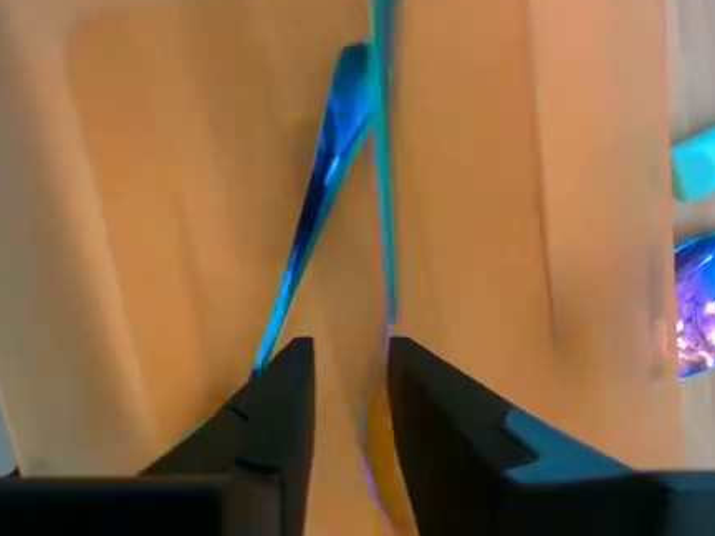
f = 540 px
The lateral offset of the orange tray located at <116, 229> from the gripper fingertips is 0.088 metres to the left.
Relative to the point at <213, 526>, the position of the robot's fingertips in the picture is higher.
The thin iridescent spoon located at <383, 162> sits 0.101 metres from the gripper's fingertips.
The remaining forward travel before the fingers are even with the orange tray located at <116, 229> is 0.108 metres.
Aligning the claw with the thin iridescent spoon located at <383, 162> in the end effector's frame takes 0.014 metres to the right and 0.026 metres up.
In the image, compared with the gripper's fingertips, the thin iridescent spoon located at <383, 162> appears higher.
